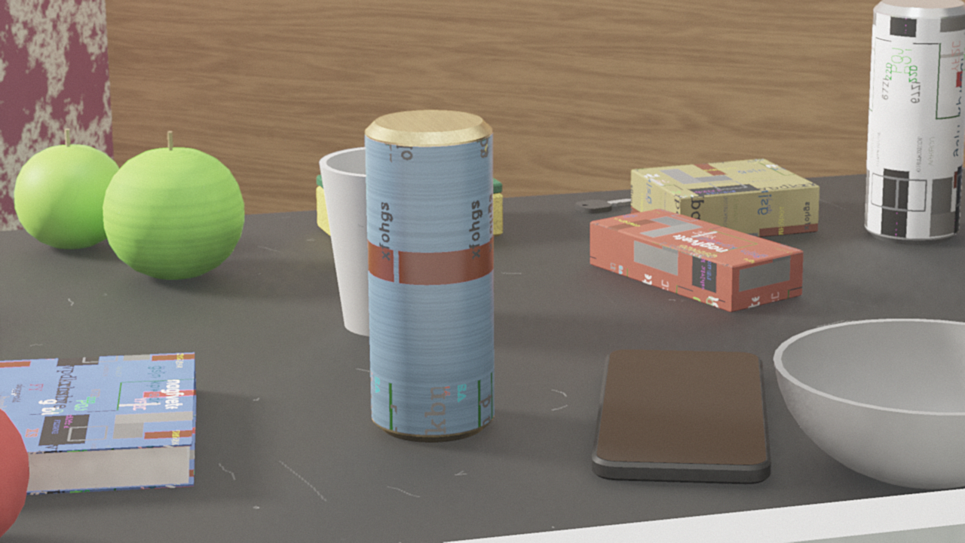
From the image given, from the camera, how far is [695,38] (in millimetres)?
4510

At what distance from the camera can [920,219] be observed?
1191mm

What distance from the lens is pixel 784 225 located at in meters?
1.220

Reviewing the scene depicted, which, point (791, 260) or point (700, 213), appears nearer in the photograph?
point (791, 260)

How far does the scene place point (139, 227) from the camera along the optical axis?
1.107 m

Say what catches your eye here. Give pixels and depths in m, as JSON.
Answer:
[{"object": "box", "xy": [696, 259], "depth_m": 1.091}, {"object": "phone", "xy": [682, 418], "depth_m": 0.902}]

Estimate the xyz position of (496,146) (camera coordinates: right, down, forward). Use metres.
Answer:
(0.031, -0.280, 4.770)

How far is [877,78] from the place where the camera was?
1.187 meters

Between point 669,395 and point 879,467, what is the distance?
0.128 m

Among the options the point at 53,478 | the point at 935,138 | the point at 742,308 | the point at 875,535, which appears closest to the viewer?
the point at 875,535

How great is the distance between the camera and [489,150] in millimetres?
880

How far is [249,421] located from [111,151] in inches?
171.74

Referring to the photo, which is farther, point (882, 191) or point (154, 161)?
point (882, 191)

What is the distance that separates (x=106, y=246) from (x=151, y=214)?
0.373ft

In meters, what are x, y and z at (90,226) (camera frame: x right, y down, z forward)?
(-0.218, -0.025, 1.181)

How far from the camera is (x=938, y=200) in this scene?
118.9 cm

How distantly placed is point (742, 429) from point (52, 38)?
13.885 feet

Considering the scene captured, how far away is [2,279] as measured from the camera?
1146 mm
